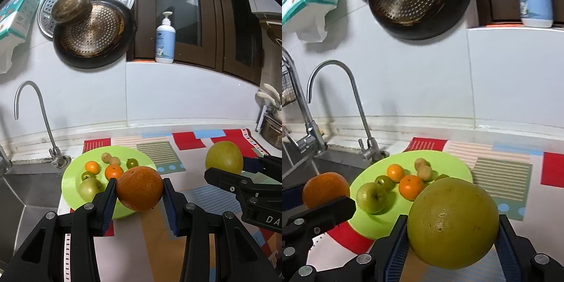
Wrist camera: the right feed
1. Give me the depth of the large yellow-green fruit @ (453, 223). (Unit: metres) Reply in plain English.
In this image, the depth of the large yellow-green fruit @ (453, 223) is roughly 0.089 metres.
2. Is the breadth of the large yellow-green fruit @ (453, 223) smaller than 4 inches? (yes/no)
yes
